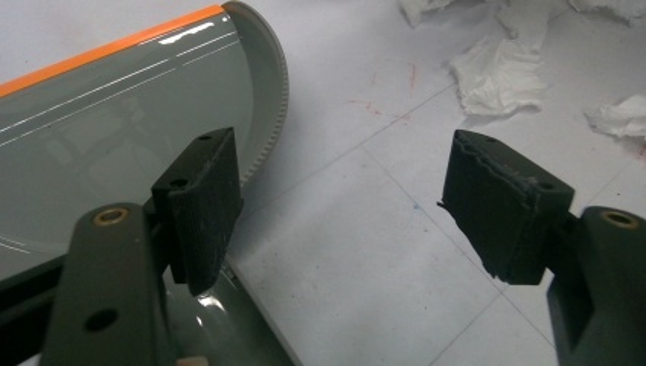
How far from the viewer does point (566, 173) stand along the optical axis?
0.550 feet

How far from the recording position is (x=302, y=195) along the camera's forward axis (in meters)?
0.16

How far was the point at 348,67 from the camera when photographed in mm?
197

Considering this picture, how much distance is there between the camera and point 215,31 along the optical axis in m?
0.20

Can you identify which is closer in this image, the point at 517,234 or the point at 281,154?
the point at 517,234

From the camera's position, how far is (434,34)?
0.700 ft

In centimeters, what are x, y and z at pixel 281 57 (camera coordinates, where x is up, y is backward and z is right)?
(5.9, -15.4, -2.0)

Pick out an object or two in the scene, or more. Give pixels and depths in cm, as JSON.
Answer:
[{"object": "table", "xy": [358, 258], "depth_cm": 14.3}, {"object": "dustpan", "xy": [115, 130], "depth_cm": 16.8}]

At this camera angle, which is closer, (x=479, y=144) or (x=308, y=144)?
(x=479, y=144)

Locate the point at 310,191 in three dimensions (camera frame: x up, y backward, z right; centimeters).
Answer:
(-0.4, -15.8, -0.6)

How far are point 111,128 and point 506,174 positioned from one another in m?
0.18

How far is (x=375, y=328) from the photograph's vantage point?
0.427 feet

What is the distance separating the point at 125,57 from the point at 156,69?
0.068 feet

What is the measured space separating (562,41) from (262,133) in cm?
20.8

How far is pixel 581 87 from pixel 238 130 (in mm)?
202

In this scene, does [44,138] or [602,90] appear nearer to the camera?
[44,138]

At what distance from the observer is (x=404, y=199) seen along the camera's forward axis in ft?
0.52

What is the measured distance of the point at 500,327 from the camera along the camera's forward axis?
0.13 meters
